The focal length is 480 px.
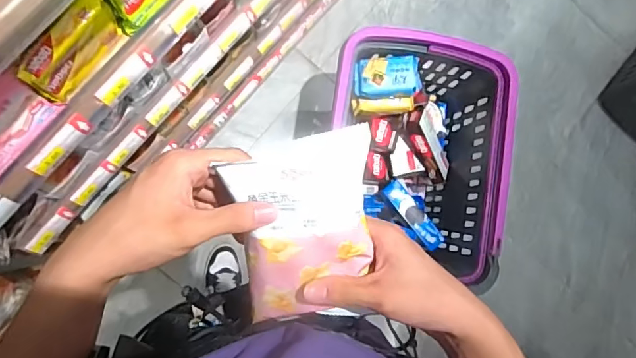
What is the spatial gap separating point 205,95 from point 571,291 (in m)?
1.380

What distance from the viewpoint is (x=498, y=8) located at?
5.549ft

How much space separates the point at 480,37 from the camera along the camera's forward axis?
1.678 metres

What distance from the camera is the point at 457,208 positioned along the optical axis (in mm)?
1263

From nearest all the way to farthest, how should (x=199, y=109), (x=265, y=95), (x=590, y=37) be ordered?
(x=199, y=109)
(x=265, y=95)
(x=590, y=37)

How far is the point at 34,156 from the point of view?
627mm

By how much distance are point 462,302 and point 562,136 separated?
5.079ft

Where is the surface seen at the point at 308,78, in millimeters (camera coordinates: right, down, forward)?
(-29, -319, 1563)

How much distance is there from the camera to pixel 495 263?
43.05 inches

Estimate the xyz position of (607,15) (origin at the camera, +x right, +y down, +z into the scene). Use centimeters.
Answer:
(105.3, -59.0, 176.2)

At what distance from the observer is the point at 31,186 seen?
0.653 metres

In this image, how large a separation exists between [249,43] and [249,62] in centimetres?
6.7

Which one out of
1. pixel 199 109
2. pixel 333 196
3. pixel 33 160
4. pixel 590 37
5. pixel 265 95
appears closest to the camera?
pixel 333 196

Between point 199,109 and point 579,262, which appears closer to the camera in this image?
point 199,109

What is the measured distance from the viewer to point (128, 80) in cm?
67.4

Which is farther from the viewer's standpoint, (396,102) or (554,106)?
(554,106)

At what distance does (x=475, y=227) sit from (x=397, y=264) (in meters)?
0.874

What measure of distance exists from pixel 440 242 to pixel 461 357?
94.9 centimetres

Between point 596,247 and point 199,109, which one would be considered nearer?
point 199,109

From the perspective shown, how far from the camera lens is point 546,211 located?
5.398ft

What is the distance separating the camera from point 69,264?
31.5 centimetres

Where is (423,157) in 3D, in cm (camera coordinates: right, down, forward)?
(27.8, -5.6, 126.6)
